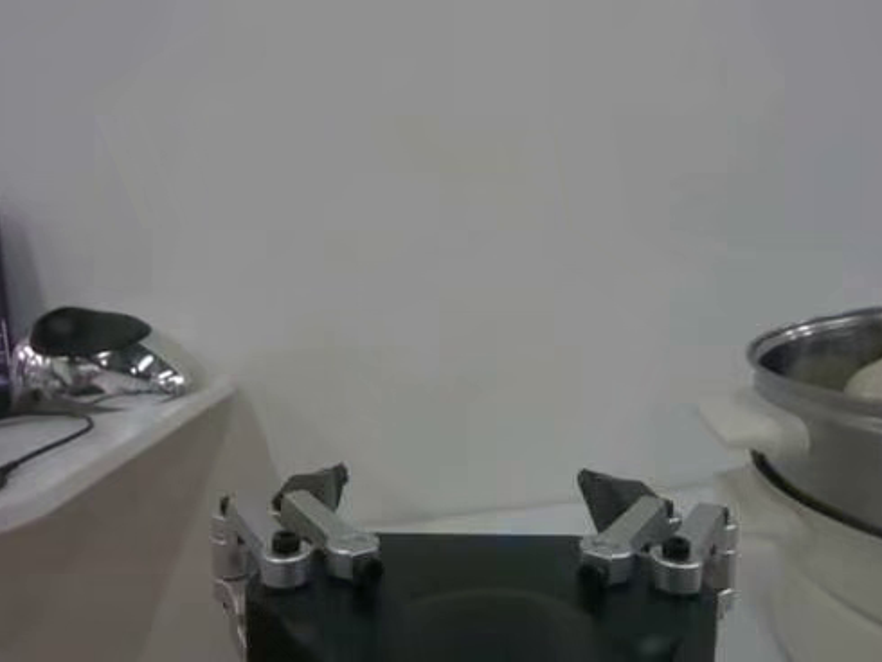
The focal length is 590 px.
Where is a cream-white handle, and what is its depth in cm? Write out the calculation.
Location: (753, 427)
Edges: (701, 412), (806, 429)
Apparent size = sqrt((806 - 701)^2 + (429 - 412)^2) = 106 px
Real size ≈ 6.1 cm
Distance from the camera = focal length * real size / apparent size = 590 * 6.1 / 106 = 34.0 cm
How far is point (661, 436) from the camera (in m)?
0.69
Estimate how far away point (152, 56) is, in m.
0.66
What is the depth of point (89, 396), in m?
0.64
